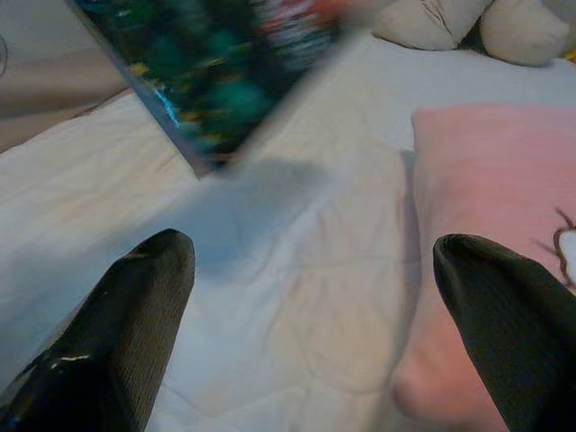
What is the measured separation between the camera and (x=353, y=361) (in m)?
0.258

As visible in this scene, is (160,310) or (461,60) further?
(461,60)

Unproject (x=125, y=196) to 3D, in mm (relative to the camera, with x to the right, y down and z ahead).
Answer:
(-163, -16, 371)

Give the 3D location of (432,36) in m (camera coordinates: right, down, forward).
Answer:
(0.380, -0.460, 0.952)

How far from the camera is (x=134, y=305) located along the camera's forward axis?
66mm

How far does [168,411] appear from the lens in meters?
0.231

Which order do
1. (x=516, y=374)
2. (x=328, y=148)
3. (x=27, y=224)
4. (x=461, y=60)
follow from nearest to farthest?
1. (x=516, y=374)
2. (x=27, y=224)
3. (x=328, y=148)
4. (x=461, y=60)

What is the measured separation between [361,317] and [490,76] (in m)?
0.782

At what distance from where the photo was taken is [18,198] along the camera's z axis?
361 mm

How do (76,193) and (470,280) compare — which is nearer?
(470,280)

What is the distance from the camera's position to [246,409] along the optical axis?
0.765 ft

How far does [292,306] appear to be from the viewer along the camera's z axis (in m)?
0.287

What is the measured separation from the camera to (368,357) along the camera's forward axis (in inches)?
10.28

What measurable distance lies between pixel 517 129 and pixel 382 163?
0.576 ft

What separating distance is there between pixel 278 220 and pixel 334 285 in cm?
9.0

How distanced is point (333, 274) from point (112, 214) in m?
0.214

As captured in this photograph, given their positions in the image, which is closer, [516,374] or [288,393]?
[516,374]

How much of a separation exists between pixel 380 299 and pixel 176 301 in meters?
0.238

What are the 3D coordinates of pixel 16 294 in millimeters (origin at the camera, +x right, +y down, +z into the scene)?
(-204, 62, 279)

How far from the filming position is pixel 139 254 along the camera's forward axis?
0.083 metres

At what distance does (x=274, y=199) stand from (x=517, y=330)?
323 mm

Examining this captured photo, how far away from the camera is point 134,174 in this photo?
0.404 meters

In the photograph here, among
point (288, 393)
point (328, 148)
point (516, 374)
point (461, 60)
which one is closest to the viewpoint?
point (516, 374)
